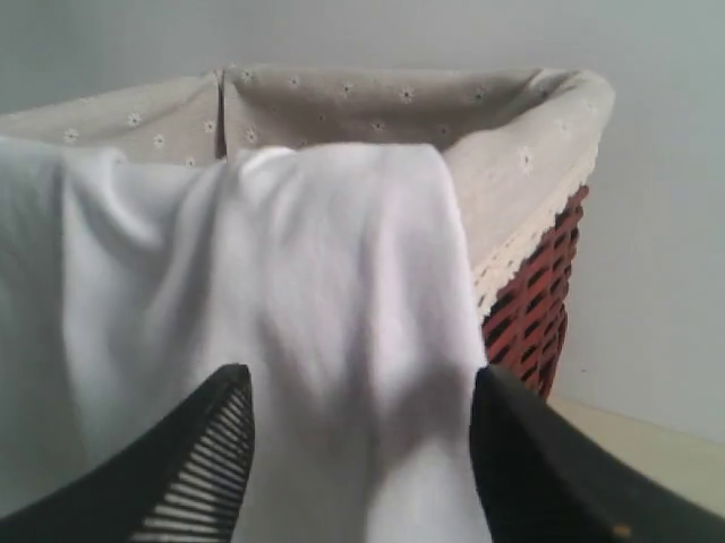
Input: What's the z-distance of pixel (515, 36) from the camera?
Output: 0.448 m.
Input: Estimate the real-world distance between pixel (417, 403) and pixel (696, 356).
Output: Just about 0.443 m.
Input: how far away is pixel (696, 356) from the camera in this shot
Output: 0.482 m.
Input: checking depth order, pixel (332, 408) or pixel (568, 397) nearer the camera?
Output: Pixel (332, 408) is closest.
